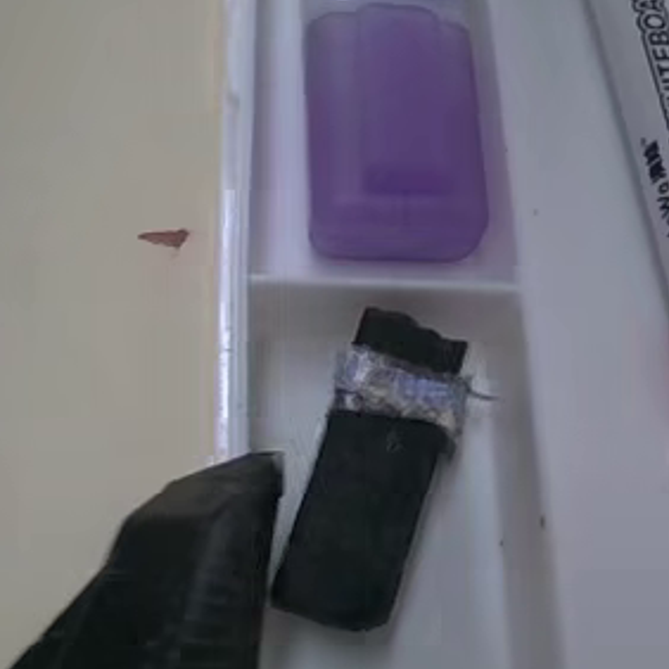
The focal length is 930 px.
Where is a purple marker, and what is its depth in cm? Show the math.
Position in the image: (390, 84)
Opposite edges: (306, 38), (468, 32)
Apparent span = √((468 − 306)² + (38 − 32)²) = 162 px
Actual span ≈ 2.6 cm
Distance from the camera = focal length × actual span / apparent span = 930 × 2.6 / 162 = 14.9 cm
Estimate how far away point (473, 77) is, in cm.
15.0
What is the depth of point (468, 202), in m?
0.140
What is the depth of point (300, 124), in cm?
15.1
